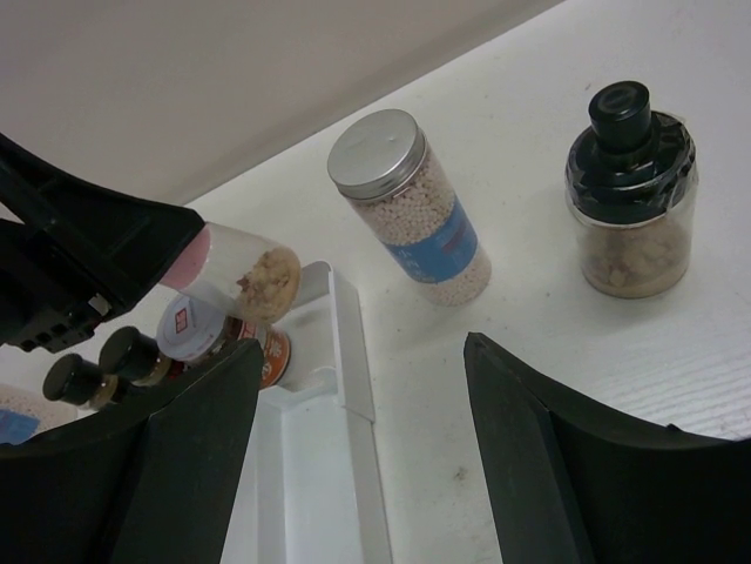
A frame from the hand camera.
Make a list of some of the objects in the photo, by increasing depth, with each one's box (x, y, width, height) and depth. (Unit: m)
1. small bottle with black cap: [566, 81, 132, 217], 0.219 m
2. clear jar with blue label: [329, 109, 163, 197], 0.246 m
3. white plastic tray: [222, 262, 170, 302], 0.336 m
4. jar with white lid: [156, 295, 135, 94], 0.340 m
5. small bottle with black cap: [99, 327, 88, 60], 0.354 m
6. small bottle with black cap: [42, 354, 89, 57], 0.370 m

